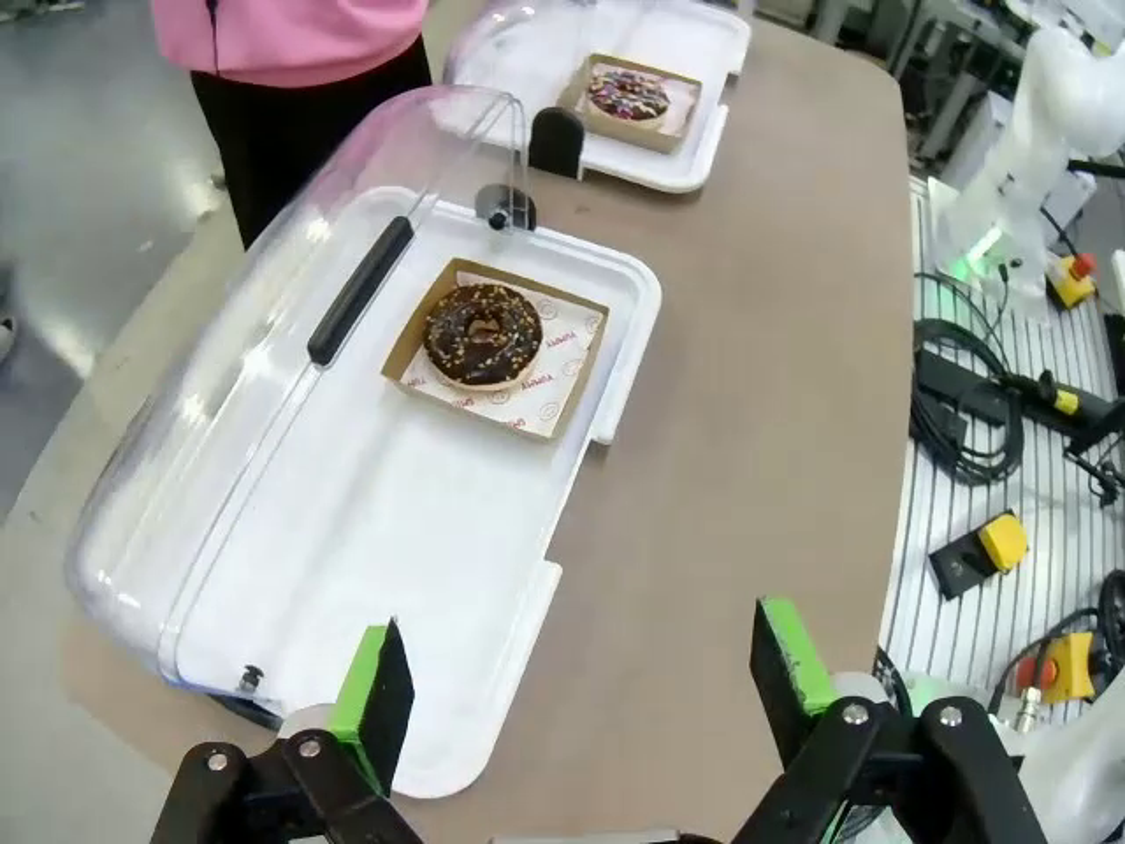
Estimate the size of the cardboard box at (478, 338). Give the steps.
True size ≈ 15.0 cm
Opposite edges: (411, 315), (588, 378)
Apparent size = √((588 − 411)² + (378 − 315)²) = 188 px
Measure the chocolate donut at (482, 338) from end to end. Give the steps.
True size ≈ 9.2 cm
Opposite edges: (424, 336), (542, 336)
Apparent size = 542 − 424 = 118 px
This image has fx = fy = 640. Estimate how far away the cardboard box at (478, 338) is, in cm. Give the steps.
Distance = focal length × true size ÷ apparent size = 640 × 15.0 ÷ 188 = 51.1 cm
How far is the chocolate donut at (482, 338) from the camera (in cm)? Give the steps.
Distance = focal length × true size ÷ apparent size = 640 × 9.2 ÷ 118 = 49.9 cm
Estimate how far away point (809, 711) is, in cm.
9.6
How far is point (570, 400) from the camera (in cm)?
48.3
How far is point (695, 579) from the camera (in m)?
0.451
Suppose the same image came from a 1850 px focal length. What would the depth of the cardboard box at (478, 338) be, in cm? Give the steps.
Distance = focal length × true size ÷ apparent size = 1850 × 15.0 ÷ 188 = 147.6 cm
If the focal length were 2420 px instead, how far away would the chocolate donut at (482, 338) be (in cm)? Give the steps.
Distance = focal length × true size ÷ apparent size = 2420 × 9.2 ÷ 118 = 188.7 cm
